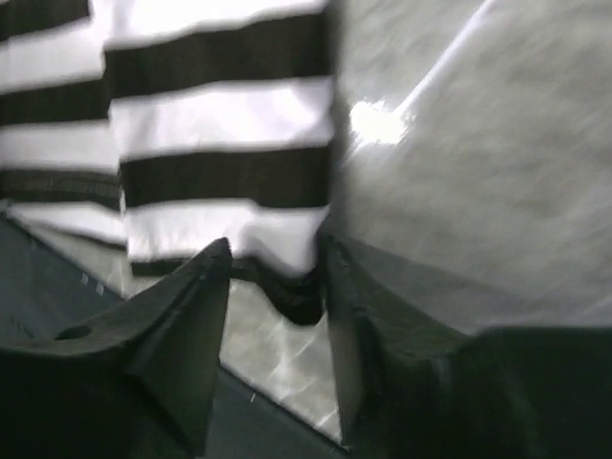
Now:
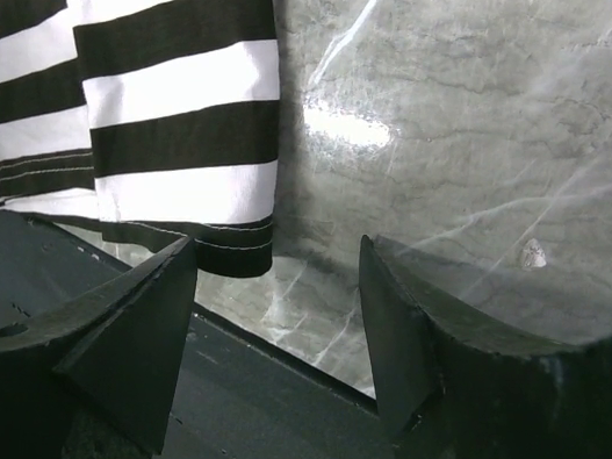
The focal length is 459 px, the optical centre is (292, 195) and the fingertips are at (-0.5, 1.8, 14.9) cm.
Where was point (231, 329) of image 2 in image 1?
[238, 379]
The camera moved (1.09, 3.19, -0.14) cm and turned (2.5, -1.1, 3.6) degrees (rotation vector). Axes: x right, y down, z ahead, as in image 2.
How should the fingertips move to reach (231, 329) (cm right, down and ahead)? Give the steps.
Same point in image 1: (238, 379)
Lens distortion: small
With the camera's turn undone = (238, 379) rotated by (-2.5, 1.1, -3.6) degrees = (258, 405)
Parallax in y = 405 − 329 = 76 px
Pixels from centre = 405 − 195 = 210 px
Depth = (focal length × move down − pixels from centre × move ahead) ÷ parallax = (459 × 3.19 − 210 × (-0.14)) ÷ 76 = (1464.21 − (-29.4)) ÷ 76 = 1493.61 ÷ 76 = 19.7 cm
Right of the camera = (x − centre x) × depth ÷ focal length = (231 − 292) × 19.7 ÷ 459 = -2.6 cm
Down from the camera = (y − centre y) × depth ÷ focal length = (329 − 195) × 19.7 ÷ 459 = 5.8 cm
From the fingertips = (right, down, depth) − fingertips = (-2.6, 5.8, 19.7) − (-0.5, 1.8, 14.9) = (-2.1, 4.0, 4.8) cm
Between the fingers? no
